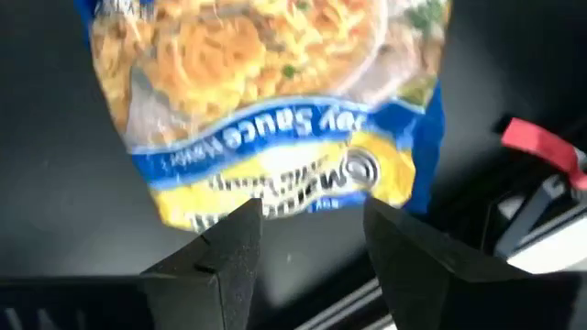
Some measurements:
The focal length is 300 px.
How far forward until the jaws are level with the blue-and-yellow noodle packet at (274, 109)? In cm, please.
About 1.5 cm.
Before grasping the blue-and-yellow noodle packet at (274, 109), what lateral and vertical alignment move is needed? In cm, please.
Left: 1.7 cm; up: 3.5 cm.
